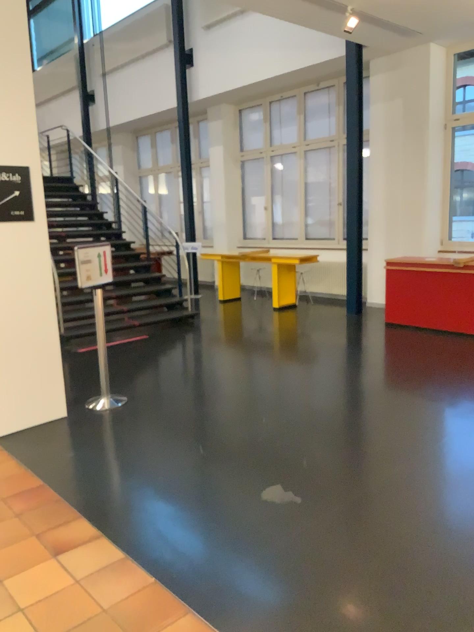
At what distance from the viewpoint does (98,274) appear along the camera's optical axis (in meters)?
4.45

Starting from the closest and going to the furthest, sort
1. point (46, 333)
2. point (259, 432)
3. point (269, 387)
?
1. point (259, 432)
2. point (46, 333)
3. point (269, 387)

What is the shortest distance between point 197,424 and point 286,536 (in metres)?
1.53

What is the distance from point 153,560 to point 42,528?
68cm

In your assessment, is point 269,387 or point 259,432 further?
point 269,387

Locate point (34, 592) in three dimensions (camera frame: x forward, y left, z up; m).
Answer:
(2.25, 0.86, -1.20)

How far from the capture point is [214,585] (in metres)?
2.25

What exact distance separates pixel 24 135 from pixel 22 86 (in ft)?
1.18

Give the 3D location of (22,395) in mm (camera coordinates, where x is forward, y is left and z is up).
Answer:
(4047, 1634, -657)

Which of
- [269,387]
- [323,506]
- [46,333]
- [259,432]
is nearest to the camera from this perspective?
[323,506]

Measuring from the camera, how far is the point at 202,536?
260cm

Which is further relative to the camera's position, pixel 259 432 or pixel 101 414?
pixel 101 414

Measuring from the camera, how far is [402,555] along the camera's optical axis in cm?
239

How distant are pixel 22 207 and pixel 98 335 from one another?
1139 mm

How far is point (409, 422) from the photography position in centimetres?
386

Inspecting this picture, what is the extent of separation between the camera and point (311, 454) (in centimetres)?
343

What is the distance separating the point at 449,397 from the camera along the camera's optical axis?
432 centimetres

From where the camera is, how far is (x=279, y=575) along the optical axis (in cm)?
229

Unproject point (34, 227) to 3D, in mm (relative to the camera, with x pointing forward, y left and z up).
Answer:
(3949, 1502, 611)

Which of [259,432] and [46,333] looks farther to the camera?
[46,333]

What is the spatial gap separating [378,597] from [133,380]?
3253mm

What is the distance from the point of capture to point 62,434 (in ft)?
12.8

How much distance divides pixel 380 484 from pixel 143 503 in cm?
134
